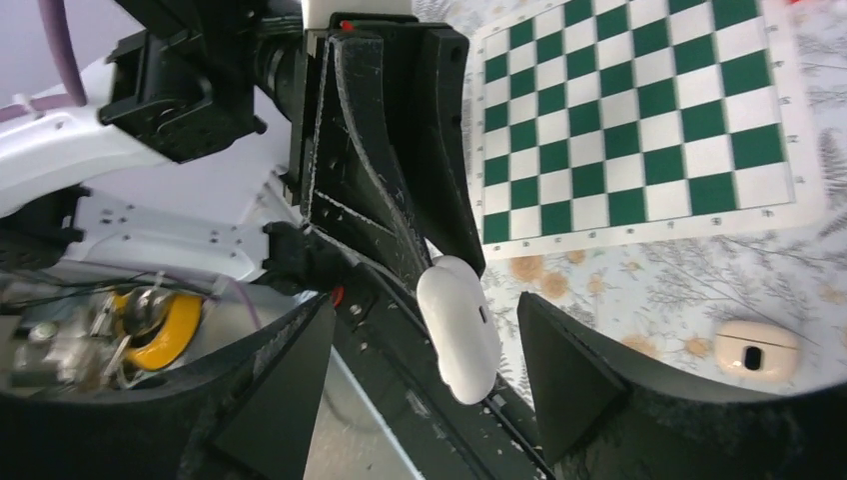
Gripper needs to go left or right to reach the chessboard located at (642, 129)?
right
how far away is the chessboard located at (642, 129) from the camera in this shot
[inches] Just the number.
17.5
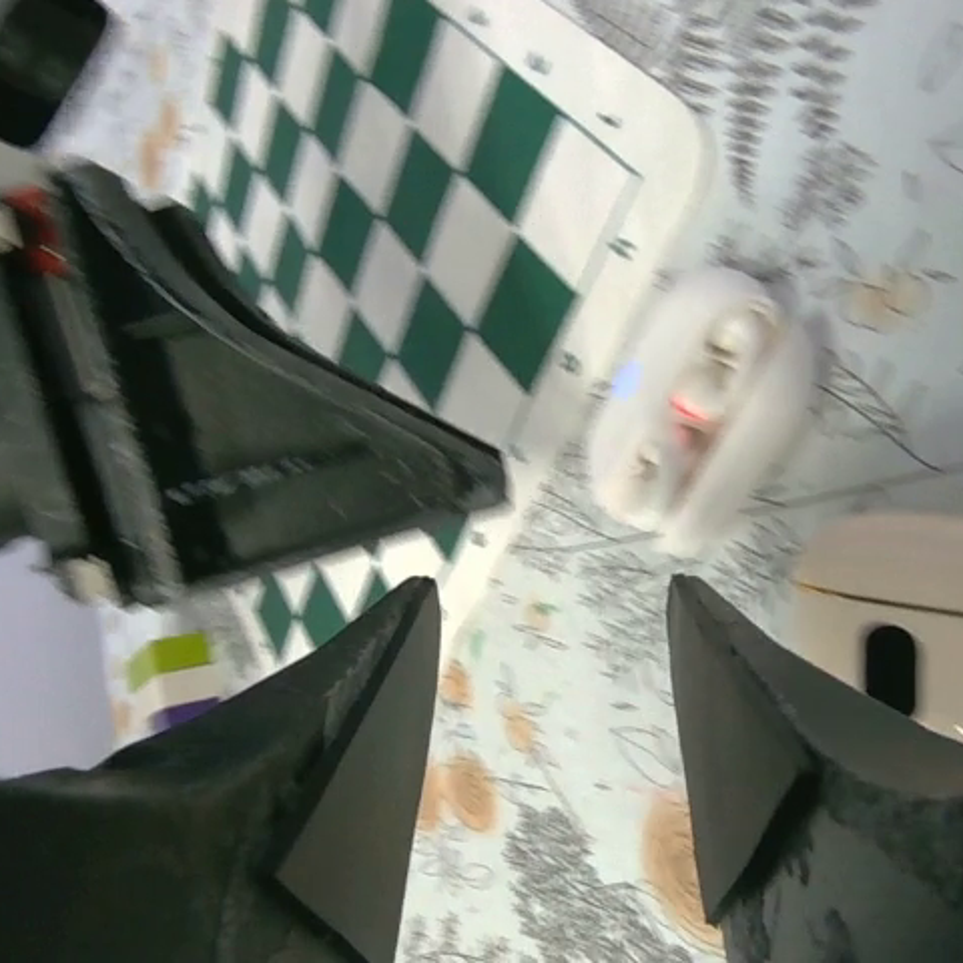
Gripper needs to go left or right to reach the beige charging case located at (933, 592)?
right
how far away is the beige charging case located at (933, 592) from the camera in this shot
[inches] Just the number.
6.1
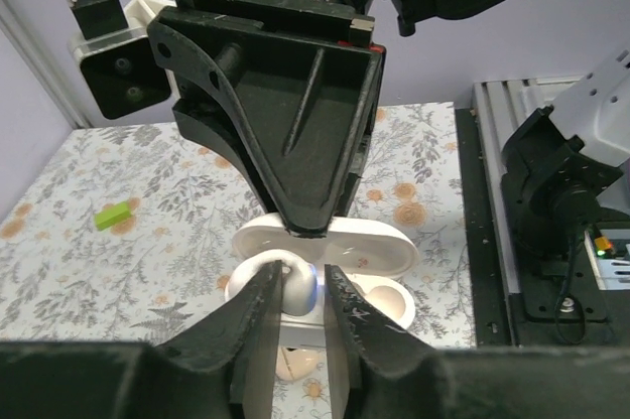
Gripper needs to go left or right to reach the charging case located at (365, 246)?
right
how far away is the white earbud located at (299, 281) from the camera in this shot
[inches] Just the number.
5.7
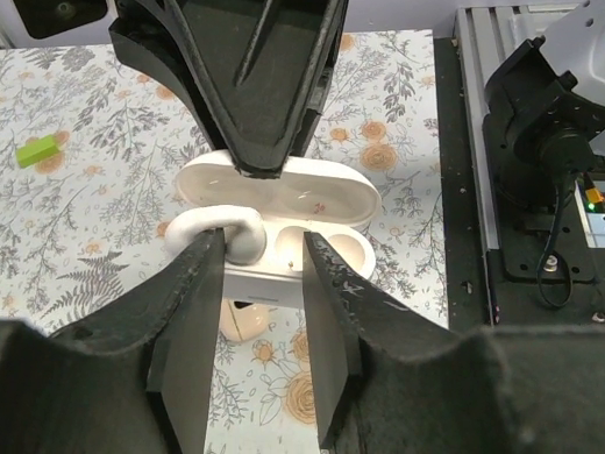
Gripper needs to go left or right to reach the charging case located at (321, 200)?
right
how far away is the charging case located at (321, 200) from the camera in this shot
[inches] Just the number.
6.3
